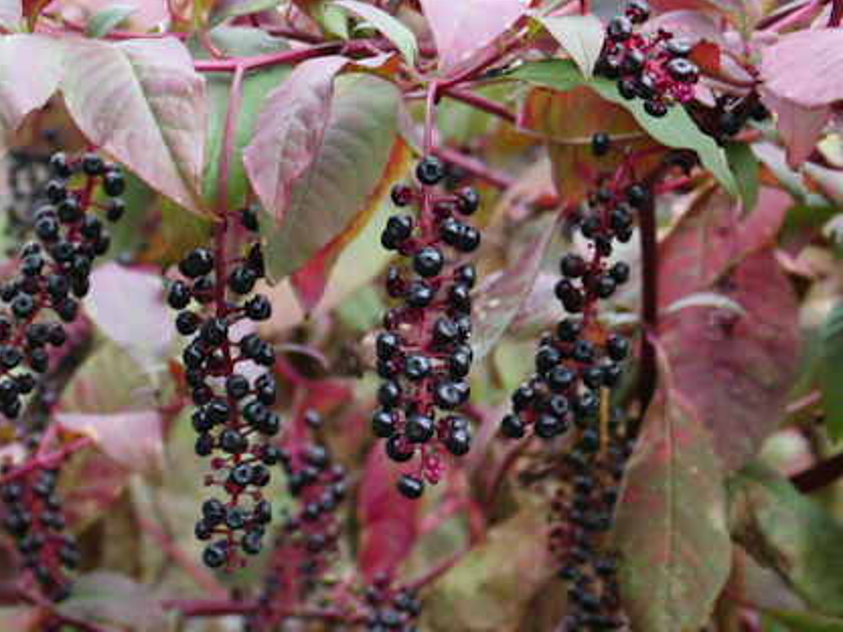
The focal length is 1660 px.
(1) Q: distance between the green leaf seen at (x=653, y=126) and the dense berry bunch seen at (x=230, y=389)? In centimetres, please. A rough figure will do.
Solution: My estimate is 15 centimetres.
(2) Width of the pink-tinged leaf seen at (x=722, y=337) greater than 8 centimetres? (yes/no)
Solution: no
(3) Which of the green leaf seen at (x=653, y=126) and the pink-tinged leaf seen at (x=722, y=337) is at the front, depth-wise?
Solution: The green leaf sits closer.
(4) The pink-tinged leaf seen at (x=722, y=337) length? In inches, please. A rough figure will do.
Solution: Approximately 5 inches.
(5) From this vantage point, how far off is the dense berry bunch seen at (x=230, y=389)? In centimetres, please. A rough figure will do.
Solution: Around 48 centimetres.
